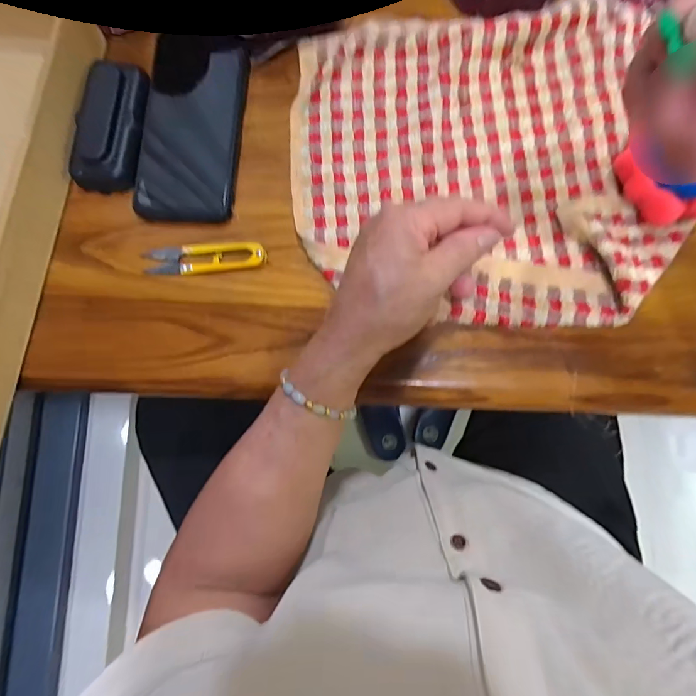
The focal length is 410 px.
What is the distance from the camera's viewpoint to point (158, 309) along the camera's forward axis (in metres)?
0.32

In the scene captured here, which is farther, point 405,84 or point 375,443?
point 375,443

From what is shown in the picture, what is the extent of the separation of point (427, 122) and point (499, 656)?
350 mm

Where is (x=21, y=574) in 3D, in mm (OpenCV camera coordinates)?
(-751, 520, 950)

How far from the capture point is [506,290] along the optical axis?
0.31 m

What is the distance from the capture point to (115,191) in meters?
0.34

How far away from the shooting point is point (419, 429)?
101.7 cm

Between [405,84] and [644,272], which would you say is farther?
[405,84]

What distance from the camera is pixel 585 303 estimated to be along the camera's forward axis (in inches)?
11.87

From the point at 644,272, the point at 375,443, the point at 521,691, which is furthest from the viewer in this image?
the point at 375,443

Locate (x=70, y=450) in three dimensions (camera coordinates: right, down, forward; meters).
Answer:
(-0.666, 0.246, 0.991)

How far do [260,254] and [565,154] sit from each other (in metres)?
0.25

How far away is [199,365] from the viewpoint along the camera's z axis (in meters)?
0.31

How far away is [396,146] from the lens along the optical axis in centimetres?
33.1

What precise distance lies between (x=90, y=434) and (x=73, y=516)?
19.1 centimetres

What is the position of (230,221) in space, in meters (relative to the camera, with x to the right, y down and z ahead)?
(-0.095, -0.103, 0.336)

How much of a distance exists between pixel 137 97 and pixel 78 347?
0.21 m

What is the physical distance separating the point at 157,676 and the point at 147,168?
12.93 inches

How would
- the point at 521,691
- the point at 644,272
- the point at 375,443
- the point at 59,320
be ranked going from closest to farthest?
the point at 521,691, the point at 644,272, the point at 59,320, the point at 375,443

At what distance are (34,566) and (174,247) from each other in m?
1.04

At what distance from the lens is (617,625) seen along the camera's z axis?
0.20 m

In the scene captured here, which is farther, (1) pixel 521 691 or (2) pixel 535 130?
(2) pixel 535 130

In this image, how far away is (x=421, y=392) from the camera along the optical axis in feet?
1.04
